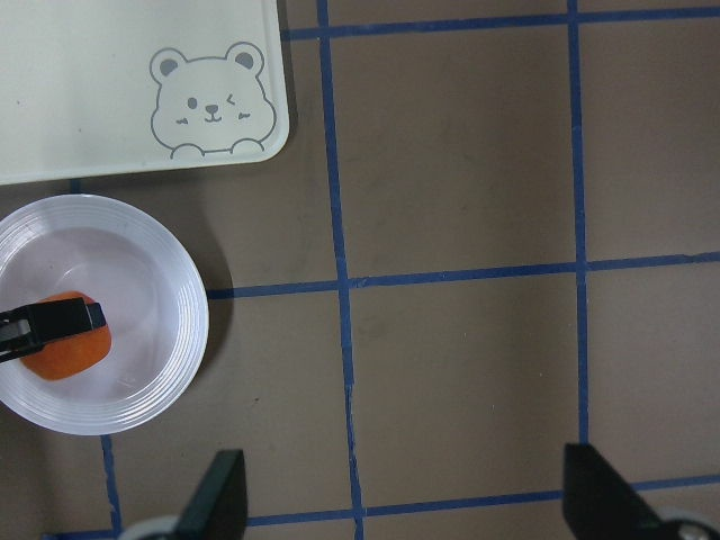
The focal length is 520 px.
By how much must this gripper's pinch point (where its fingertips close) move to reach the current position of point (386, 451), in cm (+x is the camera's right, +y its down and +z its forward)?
(0.9, 13.0, 37.3)

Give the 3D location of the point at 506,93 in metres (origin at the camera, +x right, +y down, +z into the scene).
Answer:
(0.135, -0.166, 0.500)

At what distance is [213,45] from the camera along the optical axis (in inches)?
18.91

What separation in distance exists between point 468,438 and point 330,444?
5.60 inches

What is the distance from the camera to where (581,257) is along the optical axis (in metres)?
0.521

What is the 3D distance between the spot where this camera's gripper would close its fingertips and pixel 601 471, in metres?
0.057

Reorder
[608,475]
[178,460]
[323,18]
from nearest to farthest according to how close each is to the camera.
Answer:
[608,475], [323,18], [178,460]

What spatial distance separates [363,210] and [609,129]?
25.3 cm

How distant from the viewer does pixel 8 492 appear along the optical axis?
51.9 centimetres

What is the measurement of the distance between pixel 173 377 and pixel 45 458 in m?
0.166

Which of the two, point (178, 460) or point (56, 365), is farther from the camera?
point (178, 460)

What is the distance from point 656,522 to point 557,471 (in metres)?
0.481

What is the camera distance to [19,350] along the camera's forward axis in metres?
0.347

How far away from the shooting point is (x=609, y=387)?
0.537 metres

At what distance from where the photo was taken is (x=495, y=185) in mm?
509

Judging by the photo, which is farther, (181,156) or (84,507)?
(84,507)

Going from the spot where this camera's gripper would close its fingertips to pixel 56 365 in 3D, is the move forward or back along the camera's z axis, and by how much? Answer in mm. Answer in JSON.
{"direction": "forward", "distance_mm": 256}

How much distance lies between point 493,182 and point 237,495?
1.404 ft

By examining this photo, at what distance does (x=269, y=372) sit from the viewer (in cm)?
51.9

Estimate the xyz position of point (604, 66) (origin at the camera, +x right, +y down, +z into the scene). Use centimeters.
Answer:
(23.0, -19.3, 50.1)

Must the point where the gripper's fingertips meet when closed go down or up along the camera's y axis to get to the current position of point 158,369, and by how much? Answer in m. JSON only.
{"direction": "down", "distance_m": 0.038}

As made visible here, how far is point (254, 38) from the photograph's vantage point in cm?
48.1

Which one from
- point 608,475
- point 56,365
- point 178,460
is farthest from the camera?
point 178,460

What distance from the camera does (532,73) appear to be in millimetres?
499

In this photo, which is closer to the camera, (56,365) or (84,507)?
(56,365)

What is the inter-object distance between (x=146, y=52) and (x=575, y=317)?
19.14 inches

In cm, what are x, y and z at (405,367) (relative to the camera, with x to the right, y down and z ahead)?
(3.9, 10.2, 52.4)
